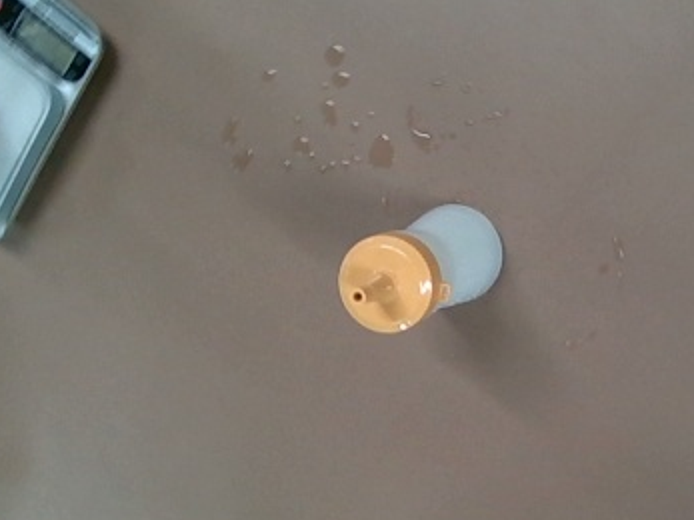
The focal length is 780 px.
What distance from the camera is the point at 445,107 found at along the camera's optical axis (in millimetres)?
553

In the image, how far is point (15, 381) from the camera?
2.372 ft

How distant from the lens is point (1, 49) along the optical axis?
0.641m

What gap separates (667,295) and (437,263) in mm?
194

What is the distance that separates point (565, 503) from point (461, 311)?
0.541 feet

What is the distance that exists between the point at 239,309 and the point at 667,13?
15.02 inches

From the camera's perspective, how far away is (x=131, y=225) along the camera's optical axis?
659mm

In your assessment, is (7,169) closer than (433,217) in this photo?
No

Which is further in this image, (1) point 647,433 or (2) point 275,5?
(2) point 275,5

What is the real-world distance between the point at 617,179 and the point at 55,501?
1.854 feet

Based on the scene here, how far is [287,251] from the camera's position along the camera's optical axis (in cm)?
61.1

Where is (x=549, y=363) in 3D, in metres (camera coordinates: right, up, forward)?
(0.147, -0.075, 0.546)

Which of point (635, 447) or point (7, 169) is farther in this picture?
point (7, 169)

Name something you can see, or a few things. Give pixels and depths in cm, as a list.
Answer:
- sauce bottle [413, 267]: 40.7 cm

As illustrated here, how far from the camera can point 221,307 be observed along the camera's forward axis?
2.094ft

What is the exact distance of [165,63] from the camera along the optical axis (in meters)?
0.630

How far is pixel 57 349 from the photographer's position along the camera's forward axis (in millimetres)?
702

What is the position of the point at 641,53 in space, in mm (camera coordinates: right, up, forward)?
(194, 137, 500)
